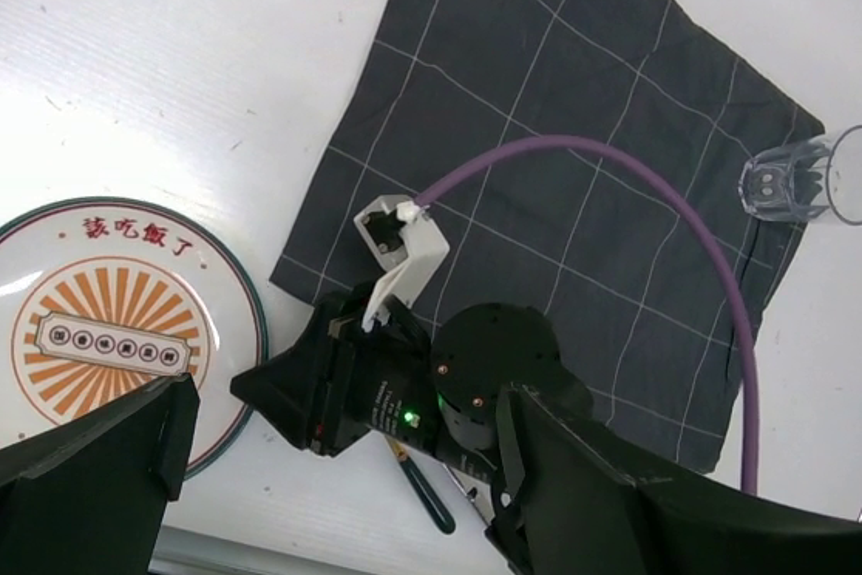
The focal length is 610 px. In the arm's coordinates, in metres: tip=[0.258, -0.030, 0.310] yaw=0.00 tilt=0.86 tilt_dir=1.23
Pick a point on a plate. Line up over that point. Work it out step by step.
Plate: at (95, 297)
Spot straight below the gripper: (208, 314)
Offset right in the picture ≈ -0.073 m
Offset up in the picture ≈ 0.013 m
Picture right, in the arm's axes = (cos(yaw), sin(yaw)) = (cos(0.00), sin(0.00)) = (1.000, 0.000)
Picture up, in the arm's axes = (-sin(yaw), cos(yaw)) = (0.000, 1.000)
Move = offset right × picture right + offset up × picture up = -0.073 × (1.000, 0.000) + 0.013 × (0.000, 1.000) = (-0.073, 0.013) m
Target = tip + move = (0.258, -0.030) + (-0.073, 0.013) = (0.185, -0.017) m
Length of the move = √((-0.073)² + 0.013²) = 0.074 m
Lined up already (within 0.02 m)? 0.074 ≥ 0.02, so no
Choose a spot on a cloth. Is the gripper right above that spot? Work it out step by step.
Cloth: at (502, 45)
Spot straight below the gripper: (208, 314)
Offset right in the picture ≈ 0.225 m
Offset up in the picture ≈ 0.209 m
Picture right, in the arm's axes = (cos(yaw), sin(yaw)) = (cos(0.00), sin(0.00)) = (1.000, 0.000)
Picture up, in the arm's axes = (-sin(yaw), cos(yaw)) = (0.000, 1.000)
Move = offset right × picture right + offset up × picture up = 0.225 × (1.000, 0.000) + 0.209 × (0.000, 1.000) = (0.225, 0.209) m
Target = tip + move = (0.258, -0.030) + (0.225, 0.209) = (0.483, 0.179) m
Length of the move = √(0.225² + 0.209²) = 0.307 m
Lined up (within 0.02 m)? 0.307 ≥ 0.02, so no
